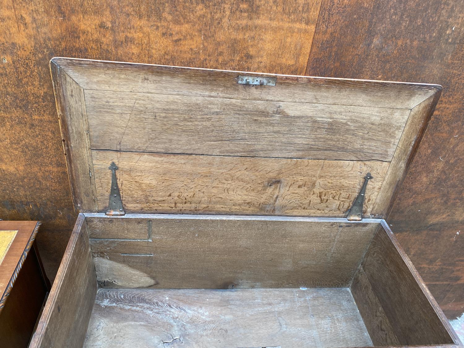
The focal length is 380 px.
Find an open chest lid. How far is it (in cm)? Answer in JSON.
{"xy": [234, 138], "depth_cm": 116.3}
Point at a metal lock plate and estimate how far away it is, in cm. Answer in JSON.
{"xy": [257, 80], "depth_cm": 107.3}
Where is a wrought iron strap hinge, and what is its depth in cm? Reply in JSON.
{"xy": [114, 195], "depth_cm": 121.2}
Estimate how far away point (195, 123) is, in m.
1.124
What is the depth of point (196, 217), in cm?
127.8
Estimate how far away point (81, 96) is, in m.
1.046
